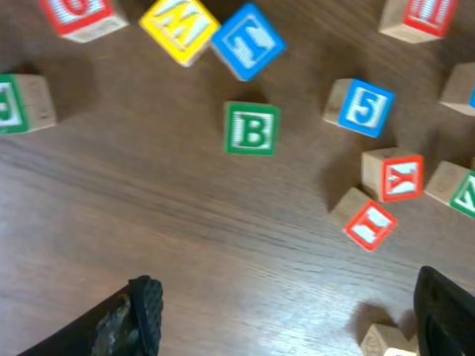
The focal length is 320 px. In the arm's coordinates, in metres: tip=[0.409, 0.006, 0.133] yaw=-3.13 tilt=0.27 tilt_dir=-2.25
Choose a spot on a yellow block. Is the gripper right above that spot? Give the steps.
Yellow block: pixel (179, 21)
Going straight down, the gripper lands at: (241, 176)
Error right in the picture: about -0.035 m
Error up in the picture: about 0.094 m
Picture right, in the arm's axes = (cos(yaw), sin(yaw)) = (cos(-3.13), sin(-3.13)) = (-1.000, -0.012)
Picture up, in the arm's axes = (-sin(yaw), cos(yaw)) = (0.012, -1.000)
Move = error right * picture right + error up * picture up = -0.035 * (-1.000, -0.012) + 0.094 * (0.012, -1.000) = (0.036, -0.094) m
Goal = tip + move = (0.409, 0.006) + (0.036, -0.094) = (0.445, -0.088) m
Distance to move = sqrt(0.036^2 + (-0.094)^2) = 0.101 m
Lined up (within 0.02 m)? 0.101 >= 0.02, so no
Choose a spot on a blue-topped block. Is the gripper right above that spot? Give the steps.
Blue-topped block: pixel (247, 43)
Going straight down, the gripper lands at: (241, 176)
Error right in the picture: about 0.002 m
Error up in the picture: about 0.085 m
Picture right, in the arm's axes = (cos(yaw), sin(yaw)) = (cos(-3.13), sin(-3.13)) = (-1.000, -0.012)
Picture up, in the arm's axes = (-sin(yaw), cos(yaw)) = (0.012, -1.000)
Move = error right * picture right + error up * picture up = 0.002 * (-1.000, -0.012) + 0.085 * (0.012, -1.000) = (-0.001, -0.085) m
Goal = tip + move = (0.409, 0.006) + (-0.001, -0.085) = (0.408, -0.079) m
Distance to move = sqrt((-0.001)^2 + (-0.085)^2) = 0.085 m
Lined up (within 0.02 m)? 0.085 >= 0.02, so no
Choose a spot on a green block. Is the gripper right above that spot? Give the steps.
Green block: pixel (251, 119)
Going straight down, the gripper lands at: (241, 176)
Error right in the picture: about 0.004 m
Error up in the picture: about 0.043 m
Picture right, in the arm's axes = (cos(yaw), sin(yaw)) = (cos(-3.13), sin(-3.13)) = (-1.000, -0.012)
Picture up, in the arm's axes = (-sin(yaw), cos(yaw)) = (0.012, -1.000)
Move = error right * picture right + error up * picture up = 0.004 * (-1.000, -0.012) + 0.043 * (0.012, -1.000) = (-0.003, -0.043) m
Goal = tip + move = (0.409, 0.006) + (-0.003, -0.043) = (0.406, -0.037) m
Distance to move = sqrt((-0.003)^2 + (-0.043)^2) = 0.043 m
Lined up (within 0.02 m)? 0.043 >= 0.02, so no
